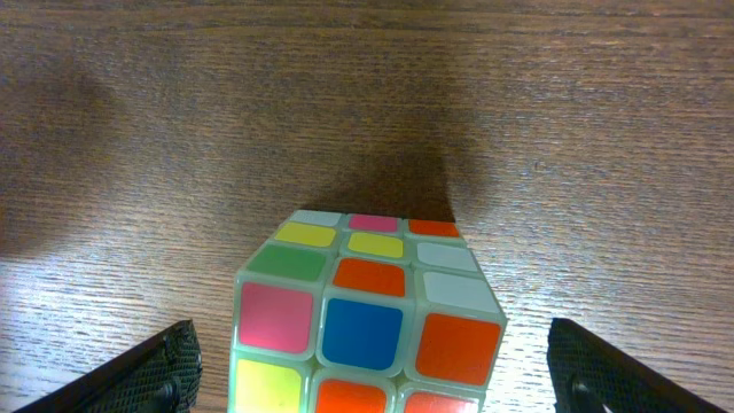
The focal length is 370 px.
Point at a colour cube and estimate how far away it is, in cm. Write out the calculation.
Location: (371, 320)
Edges: (234, 311), (501, 311)
Size in pixels = 501 − 234 = 267 px
Actual size ≈ 5.4 cm
Depth = focal length × actual size ÷ size in pixels = 370 × 5.4 ÷ 267 = 7.5 cm
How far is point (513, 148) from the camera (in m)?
0.119
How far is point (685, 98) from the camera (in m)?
0.111
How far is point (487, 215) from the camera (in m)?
0.125
